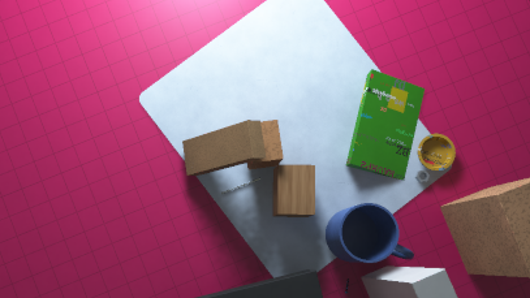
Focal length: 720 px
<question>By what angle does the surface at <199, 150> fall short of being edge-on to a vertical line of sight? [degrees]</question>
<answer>42 deg</answer>
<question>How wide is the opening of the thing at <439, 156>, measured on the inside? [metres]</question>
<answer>0.04 m</answer>
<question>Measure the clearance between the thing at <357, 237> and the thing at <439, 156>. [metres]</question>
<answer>0.10 m</answer>
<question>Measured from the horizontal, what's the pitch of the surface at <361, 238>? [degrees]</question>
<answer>0 deg</answer>
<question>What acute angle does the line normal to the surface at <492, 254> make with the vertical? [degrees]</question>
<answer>90 deg</answer>
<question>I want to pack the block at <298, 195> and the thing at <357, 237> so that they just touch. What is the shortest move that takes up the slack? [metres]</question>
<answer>0.03 m</answer>
